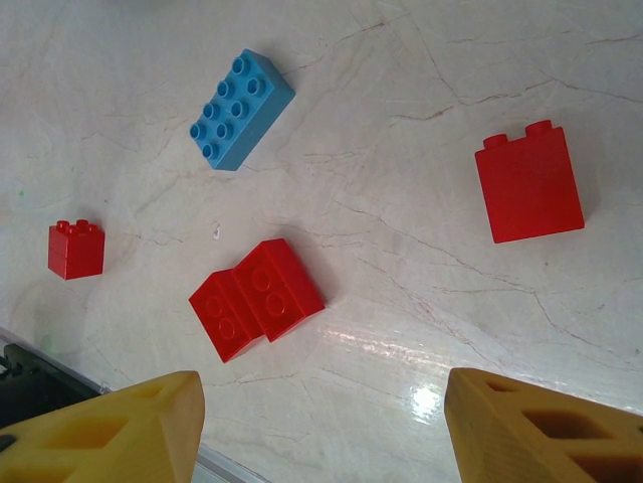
The horizontal direction the long blue lego seen at x=253, y=95 must move in the image to reach the red lego seen at x=525, y=173 is right.
Considering only the image's vertical axis, the way the red lego seen at x=525, y=173 lies from the long blue lego seen at x=253, y=95 is down.
